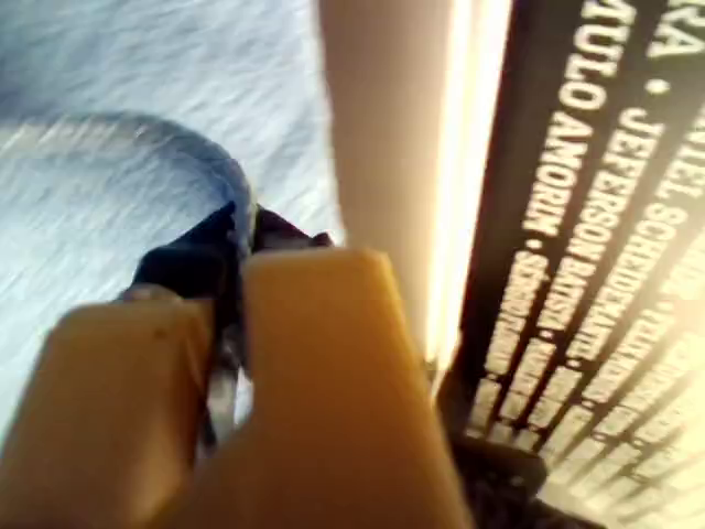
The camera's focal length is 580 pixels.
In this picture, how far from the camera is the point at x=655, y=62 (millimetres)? 360 mm or so.
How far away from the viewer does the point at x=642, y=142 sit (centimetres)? Somewhere near 41.3 cm.
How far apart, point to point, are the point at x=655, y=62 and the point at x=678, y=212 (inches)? The distance is about 5.6 in.
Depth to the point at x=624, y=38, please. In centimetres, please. Roughly 35.6 cm.
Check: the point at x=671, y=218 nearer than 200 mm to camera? No.
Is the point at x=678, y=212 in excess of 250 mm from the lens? Yes.
